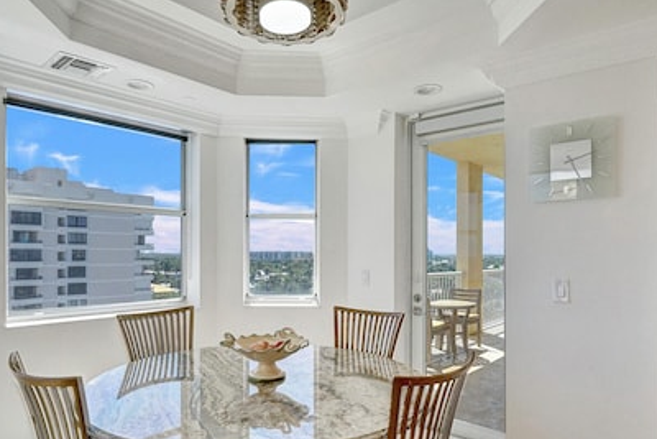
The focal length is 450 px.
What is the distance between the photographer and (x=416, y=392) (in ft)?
4.53

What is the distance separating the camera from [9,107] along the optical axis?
9.48ft

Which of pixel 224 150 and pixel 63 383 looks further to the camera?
pixel 224 150

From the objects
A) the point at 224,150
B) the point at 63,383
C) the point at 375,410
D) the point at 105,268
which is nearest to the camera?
the point at 63,383

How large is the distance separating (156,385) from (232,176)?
2228 mm

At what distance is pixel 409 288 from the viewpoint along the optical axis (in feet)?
12.0

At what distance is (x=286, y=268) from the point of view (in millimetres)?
3999

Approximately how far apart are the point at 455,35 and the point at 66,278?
9.70 feet

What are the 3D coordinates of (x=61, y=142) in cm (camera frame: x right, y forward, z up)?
(-186, 317, 53)

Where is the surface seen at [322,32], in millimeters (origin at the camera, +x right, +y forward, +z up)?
(-26, 1887, 747)

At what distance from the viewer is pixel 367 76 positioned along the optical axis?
3068mm

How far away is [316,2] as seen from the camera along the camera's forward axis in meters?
1.82

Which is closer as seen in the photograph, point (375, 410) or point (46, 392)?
point (46, 392)

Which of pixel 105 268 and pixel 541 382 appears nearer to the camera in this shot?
pixel 541 382

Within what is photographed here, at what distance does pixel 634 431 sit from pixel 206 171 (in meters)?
3.38

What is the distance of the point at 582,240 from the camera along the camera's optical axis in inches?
94.9

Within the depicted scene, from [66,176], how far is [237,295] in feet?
5.12

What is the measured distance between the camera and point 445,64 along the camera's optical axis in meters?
2.77

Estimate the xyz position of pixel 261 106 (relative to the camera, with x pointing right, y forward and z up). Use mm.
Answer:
(-514, 3522, 851)

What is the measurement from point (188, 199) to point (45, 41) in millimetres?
1637

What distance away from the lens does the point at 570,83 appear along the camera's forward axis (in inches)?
98.7

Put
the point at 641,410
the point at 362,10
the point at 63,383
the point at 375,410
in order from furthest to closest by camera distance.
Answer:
the point at 362,10 → the point at 641,410 → the point at 375,410 → the point at 63,383

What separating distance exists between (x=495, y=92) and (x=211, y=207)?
2.38 metres
